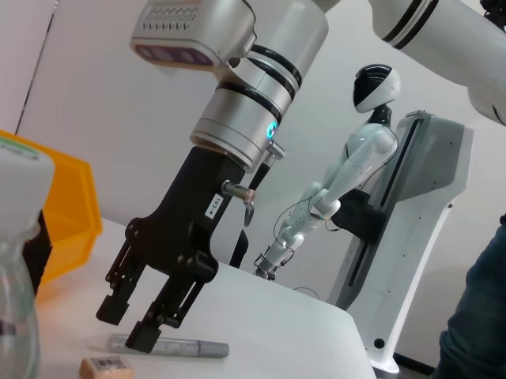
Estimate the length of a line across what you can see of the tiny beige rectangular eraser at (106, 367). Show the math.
True size ≈ 3.6 cm
Edges: (80, 367), (130, 367)
Size in pixels = 130 − 80 = 50 px
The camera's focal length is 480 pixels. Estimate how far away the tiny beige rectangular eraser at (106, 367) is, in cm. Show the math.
Distance = focal length × true size ÷ size in pixels = 480 × 3.6 ÷ 50 = 34.6 cm
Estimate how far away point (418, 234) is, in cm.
192.4
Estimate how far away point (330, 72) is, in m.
2.565
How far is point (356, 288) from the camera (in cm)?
201.9
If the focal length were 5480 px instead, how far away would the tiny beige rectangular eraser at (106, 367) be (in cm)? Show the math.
Distance = focal length × true size ÷ size in pixels = 5480 × 3.6 ÷ 50 = 394.6 cm
